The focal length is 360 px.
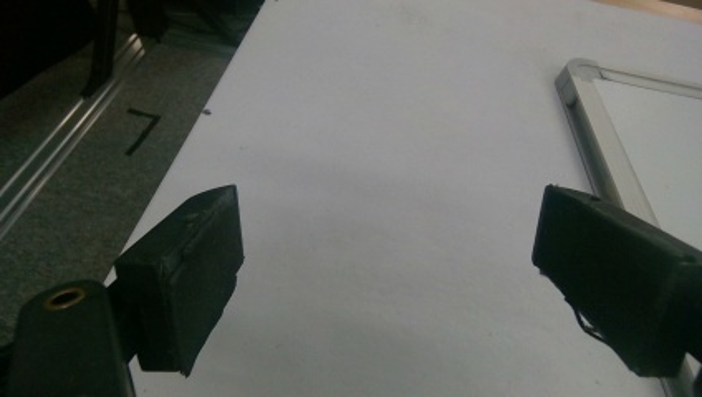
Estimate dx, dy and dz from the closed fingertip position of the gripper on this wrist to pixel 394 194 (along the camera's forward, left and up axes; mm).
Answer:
(54, -10, 8)

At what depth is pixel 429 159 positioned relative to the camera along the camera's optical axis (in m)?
0.183

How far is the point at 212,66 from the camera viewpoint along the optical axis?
4.001ft

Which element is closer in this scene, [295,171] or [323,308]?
[323,308]

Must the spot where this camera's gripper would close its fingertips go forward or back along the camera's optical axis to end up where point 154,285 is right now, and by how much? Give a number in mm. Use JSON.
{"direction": "back", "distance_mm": 53}

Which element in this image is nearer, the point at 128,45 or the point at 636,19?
the point at 636,19

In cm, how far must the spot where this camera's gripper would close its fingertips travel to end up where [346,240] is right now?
4.0

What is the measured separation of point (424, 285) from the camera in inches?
5.63

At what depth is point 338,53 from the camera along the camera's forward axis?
222 mm

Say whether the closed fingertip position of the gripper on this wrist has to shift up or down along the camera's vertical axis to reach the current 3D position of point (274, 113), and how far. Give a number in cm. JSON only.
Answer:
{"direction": "up", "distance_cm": 5.0}

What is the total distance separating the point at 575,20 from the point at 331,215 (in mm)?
299

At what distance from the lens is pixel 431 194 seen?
0.558ft

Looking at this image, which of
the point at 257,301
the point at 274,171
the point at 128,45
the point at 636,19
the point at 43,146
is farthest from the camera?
the point at 128,45

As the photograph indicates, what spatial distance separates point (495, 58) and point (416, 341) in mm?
206

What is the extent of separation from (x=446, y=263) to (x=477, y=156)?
6.9 centimetres

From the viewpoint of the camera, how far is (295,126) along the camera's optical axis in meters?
0.181

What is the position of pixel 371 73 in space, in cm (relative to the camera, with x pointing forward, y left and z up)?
(21.6, -1.3, 7.5)

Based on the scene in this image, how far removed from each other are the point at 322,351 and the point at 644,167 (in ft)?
0.653

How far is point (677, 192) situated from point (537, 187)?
0.078 m

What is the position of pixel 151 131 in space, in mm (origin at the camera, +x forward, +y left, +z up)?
(1014, 562, 189)

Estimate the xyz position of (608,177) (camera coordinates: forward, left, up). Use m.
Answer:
(0.182, -0.132, 0.010)

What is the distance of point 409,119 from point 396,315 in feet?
0.356

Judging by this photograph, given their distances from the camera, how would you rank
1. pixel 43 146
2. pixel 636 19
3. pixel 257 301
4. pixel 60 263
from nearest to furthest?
pixel 257 301 < pixel 636 19 < pixel 60 263 < pixel 43 146

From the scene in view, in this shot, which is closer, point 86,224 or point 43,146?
point 86,224

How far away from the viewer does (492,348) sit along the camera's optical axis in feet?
0.437

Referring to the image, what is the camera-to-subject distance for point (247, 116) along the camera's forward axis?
180 mm

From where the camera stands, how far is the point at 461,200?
0.171 metres
